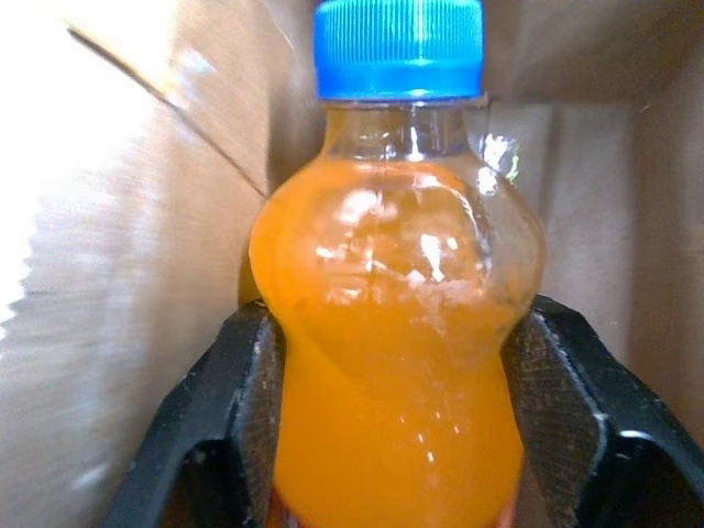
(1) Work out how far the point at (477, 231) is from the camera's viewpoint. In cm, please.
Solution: Estimated at 7.7cm.
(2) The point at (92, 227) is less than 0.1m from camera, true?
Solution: Yes.
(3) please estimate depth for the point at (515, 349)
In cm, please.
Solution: Estimated at 8.6cm.
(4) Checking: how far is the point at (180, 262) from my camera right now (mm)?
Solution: About 79mm.
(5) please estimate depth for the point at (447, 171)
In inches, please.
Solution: Maybe 3.2in.
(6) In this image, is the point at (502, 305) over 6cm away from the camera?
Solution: Yes.
